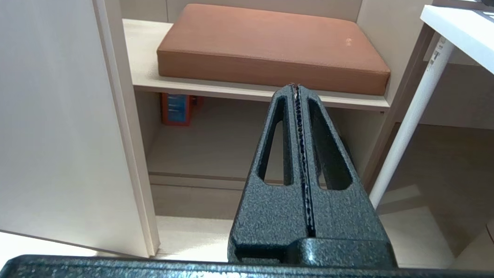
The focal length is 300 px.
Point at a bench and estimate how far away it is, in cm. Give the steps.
Pixel: (268, 47)
Edge pixels: (164, 38), (381, 58)
Size in the image = sqrt((381 - 164)^2 + (58 - 38)^2) = 218 px
Actual size ≈ 67.1 cm
Depth = focal length * actual size / size in the image = 300 * 67.1 / 218 = 92.3 cm
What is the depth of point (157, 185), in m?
1.05
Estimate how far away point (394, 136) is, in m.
0.96
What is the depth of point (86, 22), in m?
0.48
